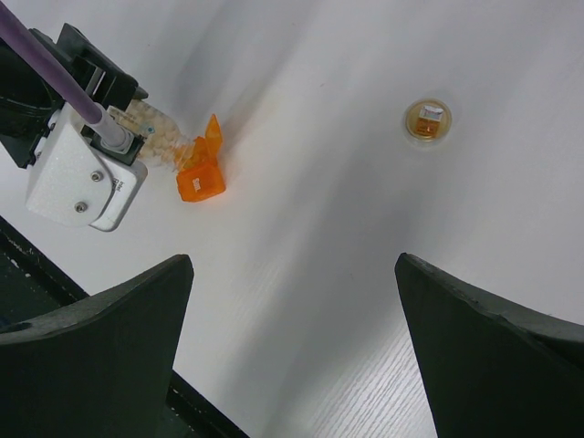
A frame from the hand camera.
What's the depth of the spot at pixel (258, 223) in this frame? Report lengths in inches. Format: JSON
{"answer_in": 13.5}
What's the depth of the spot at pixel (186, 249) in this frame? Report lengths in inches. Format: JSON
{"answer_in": 14.2}
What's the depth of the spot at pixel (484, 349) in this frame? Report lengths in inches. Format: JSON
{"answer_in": 3.2}
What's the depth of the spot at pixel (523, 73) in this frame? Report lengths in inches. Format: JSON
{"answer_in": 11.7}
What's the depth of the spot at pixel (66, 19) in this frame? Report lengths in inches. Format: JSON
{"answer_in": 17.2}
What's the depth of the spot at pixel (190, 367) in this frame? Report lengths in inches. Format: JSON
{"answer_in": 13.6}
